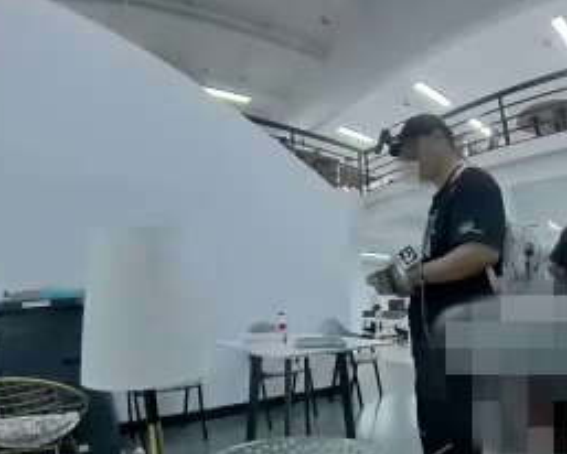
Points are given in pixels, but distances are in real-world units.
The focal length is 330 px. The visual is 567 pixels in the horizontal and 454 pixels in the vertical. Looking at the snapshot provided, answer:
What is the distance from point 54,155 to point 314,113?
691.2 centimetres

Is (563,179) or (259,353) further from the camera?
(563,179)

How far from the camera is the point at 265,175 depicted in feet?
10.604

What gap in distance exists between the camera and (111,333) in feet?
0.989

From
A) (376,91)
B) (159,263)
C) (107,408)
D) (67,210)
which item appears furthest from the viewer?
(376,91)

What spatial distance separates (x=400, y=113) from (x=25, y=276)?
8408 mm

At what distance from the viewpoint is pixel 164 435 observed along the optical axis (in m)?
1.969

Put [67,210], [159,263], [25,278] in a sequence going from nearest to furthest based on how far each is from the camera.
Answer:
[159,263]
[25,278]
[67,210]

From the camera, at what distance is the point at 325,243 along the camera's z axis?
363.0 cm

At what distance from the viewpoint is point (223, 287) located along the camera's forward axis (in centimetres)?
274.2

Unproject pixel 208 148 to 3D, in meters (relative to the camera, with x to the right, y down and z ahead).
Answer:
(-0.621, -0.673, 2.913)

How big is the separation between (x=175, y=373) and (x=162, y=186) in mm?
2492

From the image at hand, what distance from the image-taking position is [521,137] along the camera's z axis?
4.159 metres

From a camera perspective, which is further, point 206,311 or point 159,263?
point 206,311

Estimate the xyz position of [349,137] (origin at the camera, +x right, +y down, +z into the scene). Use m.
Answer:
(1.752, -2.461, 9.361)

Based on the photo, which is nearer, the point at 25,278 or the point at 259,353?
the point at 259,353

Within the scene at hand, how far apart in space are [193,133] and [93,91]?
0.836 m

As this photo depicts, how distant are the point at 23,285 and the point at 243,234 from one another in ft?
5.757

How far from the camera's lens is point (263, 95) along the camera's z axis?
325.05 inches

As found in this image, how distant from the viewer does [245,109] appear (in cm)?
840.8

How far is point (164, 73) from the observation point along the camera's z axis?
110.84 inches

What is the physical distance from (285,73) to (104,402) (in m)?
7.503

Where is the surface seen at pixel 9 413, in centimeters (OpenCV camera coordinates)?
(-134.0, 77.1, 116.1)
